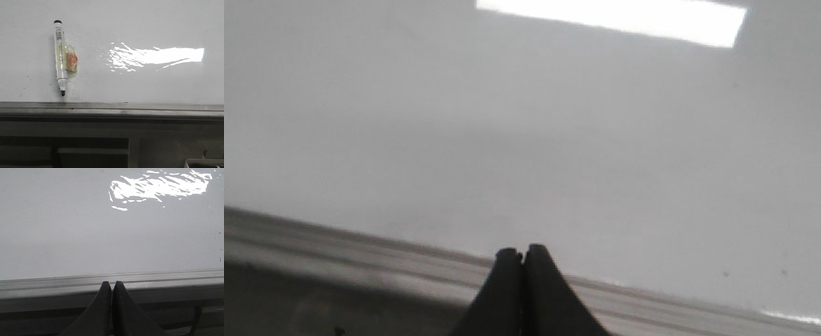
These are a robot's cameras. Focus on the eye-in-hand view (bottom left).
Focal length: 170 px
Question: Whether the rail @ [157, 277] is to the gripper's right. Return a boolean.
Answer: True

Question: Does the TCP fall short of the rail @ [157, 277] after 3 cm along its heading? Return a boolean.
Answer: True

